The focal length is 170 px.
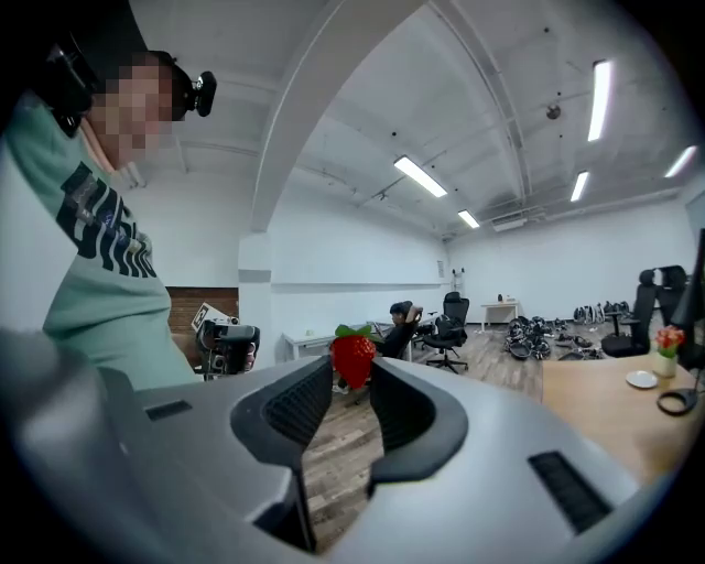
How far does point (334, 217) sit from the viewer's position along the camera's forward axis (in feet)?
9.367

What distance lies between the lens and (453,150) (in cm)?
207.6

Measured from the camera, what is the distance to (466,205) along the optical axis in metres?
3.656

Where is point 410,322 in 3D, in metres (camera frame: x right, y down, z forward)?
(0.622, 0.479, 1.730)

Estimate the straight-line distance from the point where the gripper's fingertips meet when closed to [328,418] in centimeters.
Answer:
188.0

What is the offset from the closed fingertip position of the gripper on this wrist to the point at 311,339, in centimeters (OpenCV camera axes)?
(-49.7, 68.5, 179.0)

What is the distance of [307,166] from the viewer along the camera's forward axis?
2226 mm

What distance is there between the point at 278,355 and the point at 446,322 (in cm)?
246.4

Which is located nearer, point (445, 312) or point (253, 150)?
point (253, 150)

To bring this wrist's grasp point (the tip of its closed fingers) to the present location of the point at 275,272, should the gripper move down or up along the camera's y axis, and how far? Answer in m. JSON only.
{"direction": "up", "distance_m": 0.133}

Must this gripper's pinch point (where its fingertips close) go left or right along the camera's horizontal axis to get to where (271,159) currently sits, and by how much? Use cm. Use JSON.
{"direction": "left", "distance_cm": 52.8}

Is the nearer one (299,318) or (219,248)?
(219,248)

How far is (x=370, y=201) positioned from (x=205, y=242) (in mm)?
2942

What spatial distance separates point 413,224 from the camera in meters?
4.336

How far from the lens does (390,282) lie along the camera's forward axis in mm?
3504

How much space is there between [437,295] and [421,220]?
2.284 m

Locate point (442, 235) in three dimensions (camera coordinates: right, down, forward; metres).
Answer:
(2.935, -1.426, 5.022)

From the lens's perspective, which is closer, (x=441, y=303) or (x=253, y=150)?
(x=253, y=150)

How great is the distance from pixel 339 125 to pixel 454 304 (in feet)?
9.709

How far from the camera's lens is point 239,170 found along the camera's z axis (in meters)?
1.912

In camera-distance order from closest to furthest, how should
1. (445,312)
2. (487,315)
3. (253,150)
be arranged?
(253,150) → (445,312) → (487,315)

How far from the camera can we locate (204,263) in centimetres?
169.0

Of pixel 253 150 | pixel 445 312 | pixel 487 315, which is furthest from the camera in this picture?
pixel 487 315

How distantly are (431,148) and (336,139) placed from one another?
1.466 meters

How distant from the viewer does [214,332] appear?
0.843 feet

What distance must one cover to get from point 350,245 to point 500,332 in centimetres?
425.7

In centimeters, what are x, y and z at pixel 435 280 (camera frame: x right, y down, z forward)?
(247.8, 6.0, 470.7)
